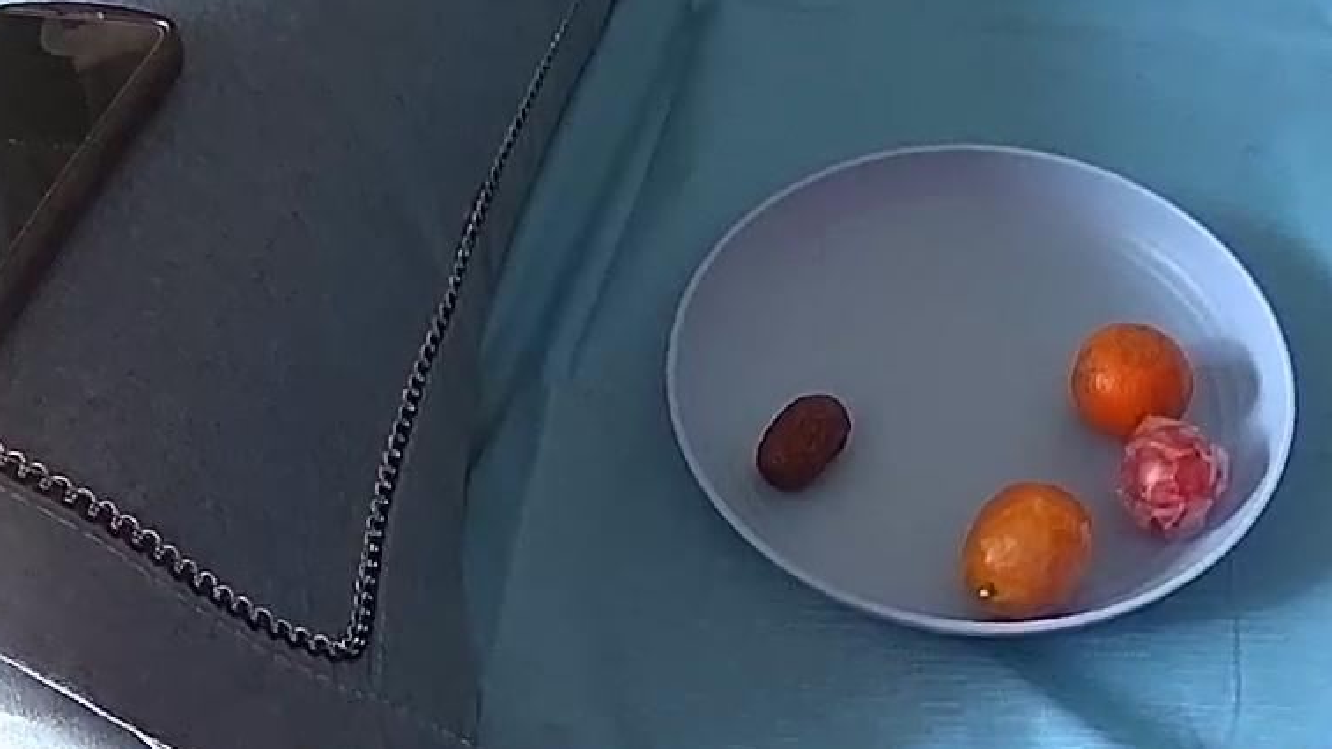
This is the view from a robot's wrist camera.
If the camera pans steadily, which direction, right or left, keeps the red fruit @ <1170, 476> in view the longest? Right.
If an object sitting exactly at the photo's centre swapped places with the red fruit @ <1170, 476>, which way would that object move, left or right? Right.
